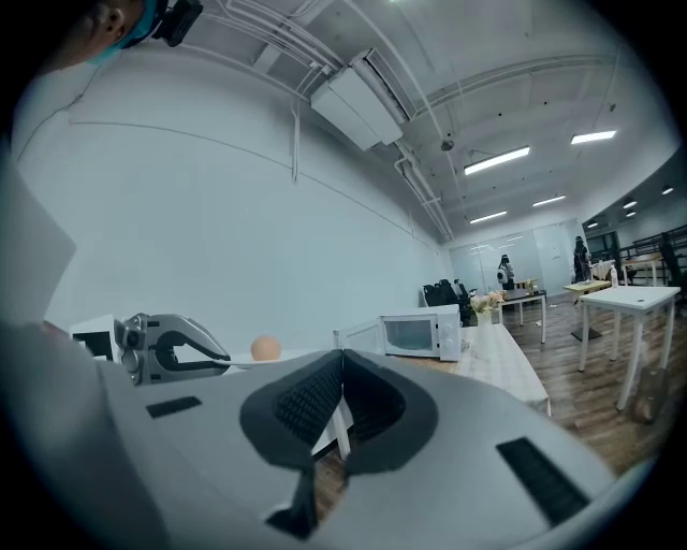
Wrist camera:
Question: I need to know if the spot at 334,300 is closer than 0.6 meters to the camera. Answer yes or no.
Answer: no

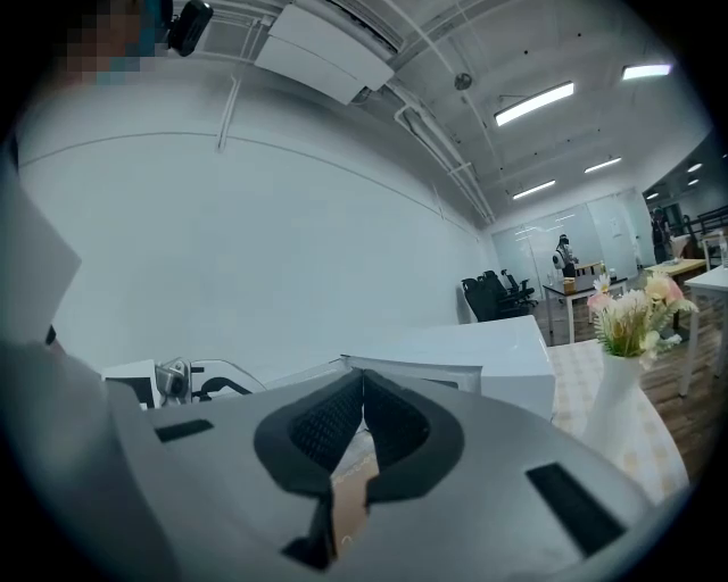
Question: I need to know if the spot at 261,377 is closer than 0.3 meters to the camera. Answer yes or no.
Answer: no

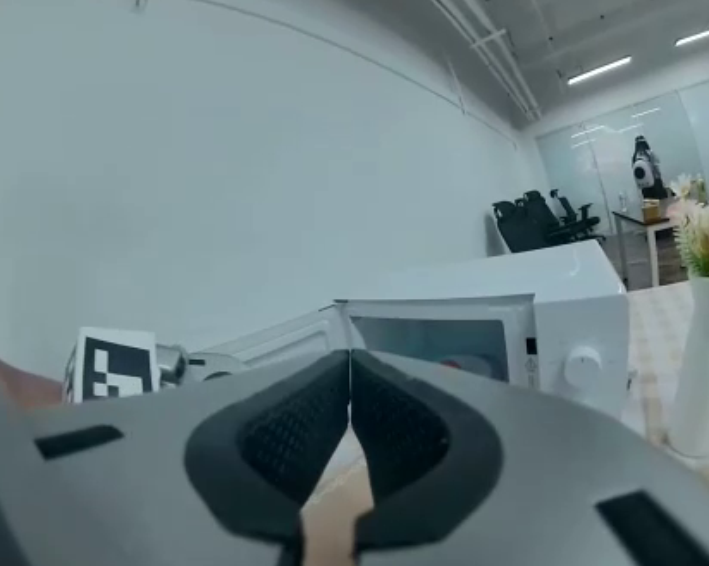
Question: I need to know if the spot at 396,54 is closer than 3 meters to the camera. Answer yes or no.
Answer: yes

